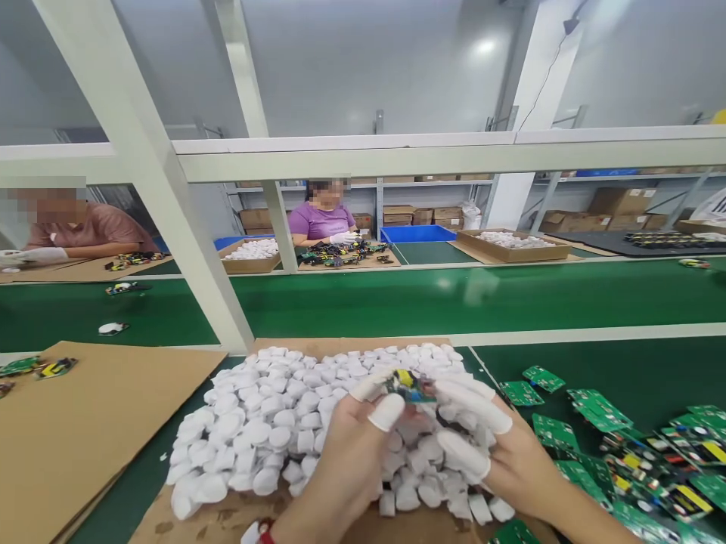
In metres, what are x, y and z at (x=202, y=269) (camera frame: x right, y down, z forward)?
(-0.226, -0.006, 0.329)

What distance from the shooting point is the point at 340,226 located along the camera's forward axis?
138.0 cm

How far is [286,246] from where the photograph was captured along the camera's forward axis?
0.773 m

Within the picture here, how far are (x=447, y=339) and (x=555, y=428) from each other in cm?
20.0

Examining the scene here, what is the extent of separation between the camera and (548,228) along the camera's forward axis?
356.3 cm

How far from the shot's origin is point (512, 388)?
0.352 meters

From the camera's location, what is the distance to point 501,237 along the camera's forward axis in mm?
1164

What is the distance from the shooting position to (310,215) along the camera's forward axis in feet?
4.215

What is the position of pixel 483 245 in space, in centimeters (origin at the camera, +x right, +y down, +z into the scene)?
(49.8, -14.8, 98.5)

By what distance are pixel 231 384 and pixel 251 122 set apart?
73.3cm

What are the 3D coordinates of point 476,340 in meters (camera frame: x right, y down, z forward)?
(0.212, 0.170, 0.452)

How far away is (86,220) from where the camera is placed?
1116 millimetres

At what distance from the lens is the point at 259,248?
1.052 meters

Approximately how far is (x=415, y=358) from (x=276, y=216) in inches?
24.69

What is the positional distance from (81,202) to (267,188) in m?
1.101

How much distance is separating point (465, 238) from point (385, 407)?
1.080m

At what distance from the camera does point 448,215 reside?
3.475 metres

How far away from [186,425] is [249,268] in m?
0.662
